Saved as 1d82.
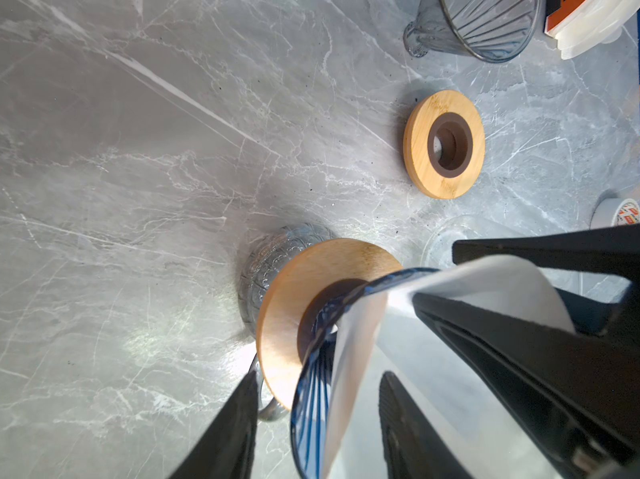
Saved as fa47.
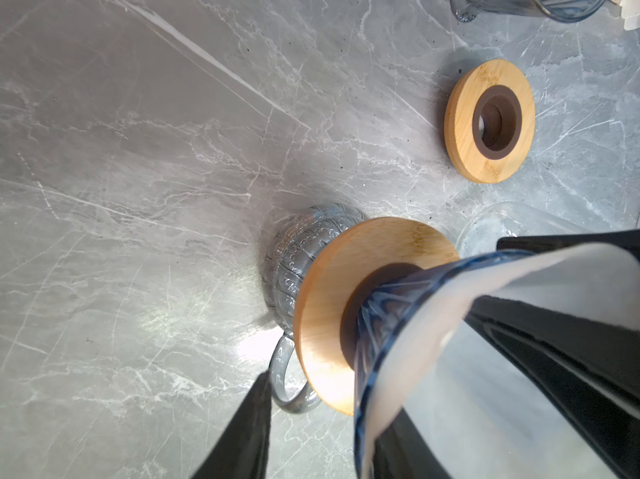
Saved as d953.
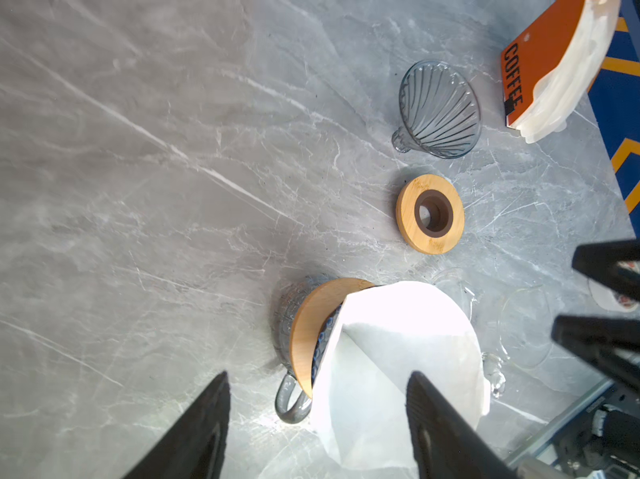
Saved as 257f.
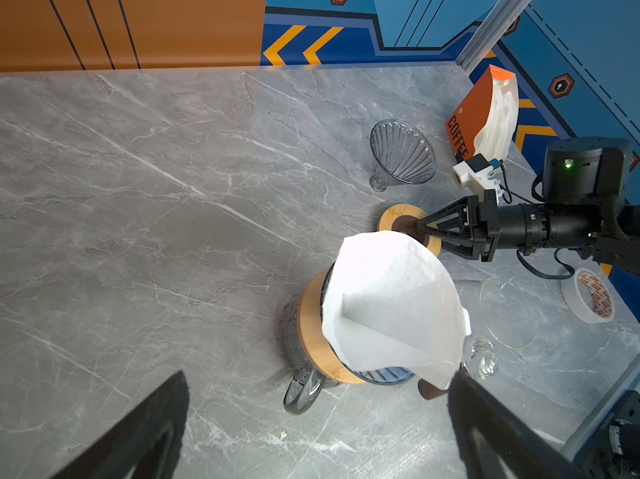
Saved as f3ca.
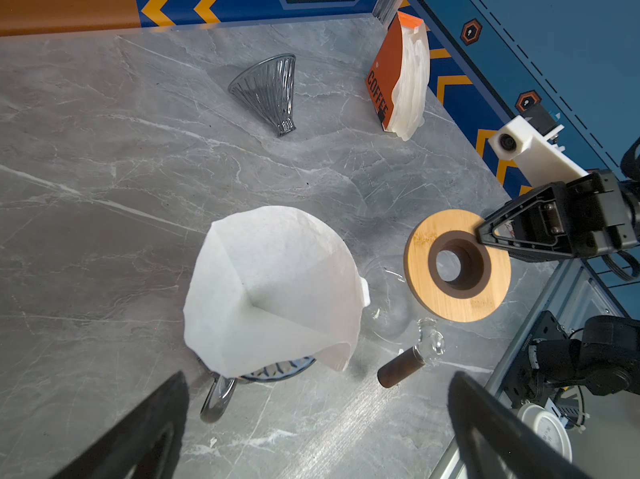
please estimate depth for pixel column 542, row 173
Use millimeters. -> about 276 mm
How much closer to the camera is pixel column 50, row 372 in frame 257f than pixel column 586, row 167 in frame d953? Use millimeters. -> 228 mm
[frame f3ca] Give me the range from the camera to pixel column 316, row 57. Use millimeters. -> about 533 mm
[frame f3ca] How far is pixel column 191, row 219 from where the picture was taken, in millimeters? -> about 337 mm
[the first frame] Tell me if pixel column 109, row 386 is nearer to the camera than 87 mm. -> no
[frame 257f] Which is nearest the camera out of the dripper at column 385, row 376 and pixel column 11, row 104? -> the dripper at column 385, row 376
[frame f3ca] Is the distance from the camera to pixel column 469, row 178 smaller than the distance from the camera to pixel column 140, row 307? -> no
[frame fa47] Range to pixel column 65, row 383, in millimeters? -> about 191 mm
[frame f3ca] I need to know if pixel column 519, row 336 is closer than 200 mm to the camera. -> no
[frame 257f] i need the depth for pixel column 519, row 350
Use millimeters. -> about 427 mm
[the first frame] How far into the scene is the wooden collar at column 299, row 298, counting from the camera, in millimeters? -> about 142 mm
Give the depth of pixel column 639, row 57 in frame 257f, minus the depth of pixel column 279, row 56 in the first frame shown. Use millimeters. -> 272 mm
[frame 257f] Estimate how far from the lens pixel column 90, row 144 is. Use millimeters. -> about 345 mm
